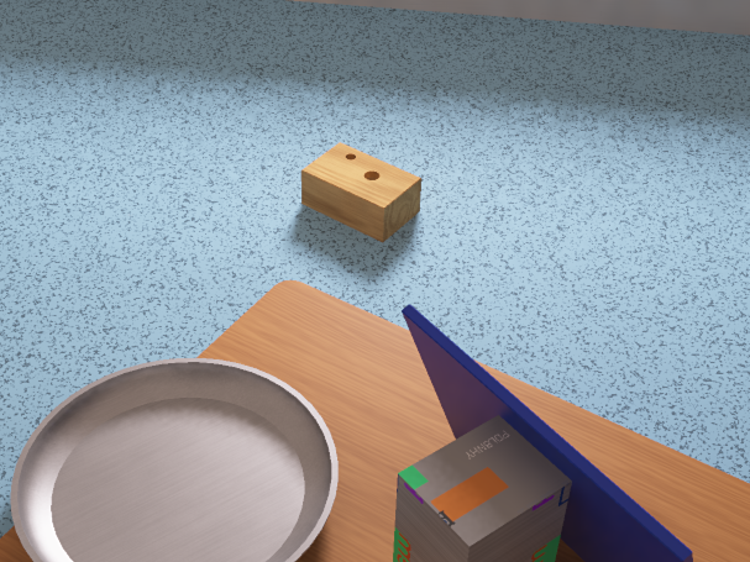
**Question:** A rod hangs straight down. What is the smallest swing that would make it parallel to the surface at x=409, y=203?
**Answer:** 0 deg

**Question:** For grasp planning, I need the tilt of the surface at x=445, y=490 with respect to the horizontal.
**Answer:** 0 deg

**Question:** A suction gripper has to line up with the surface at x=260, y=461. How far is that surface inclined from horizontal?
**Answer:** 0 deg

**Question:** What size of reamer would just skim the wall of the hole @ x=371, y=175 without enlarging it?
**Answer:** 0.4 inches

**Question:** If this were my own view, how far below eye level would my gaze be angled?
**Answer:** 41 deg

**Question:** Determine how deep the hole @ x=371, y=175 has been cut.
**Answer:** 0.2 inches

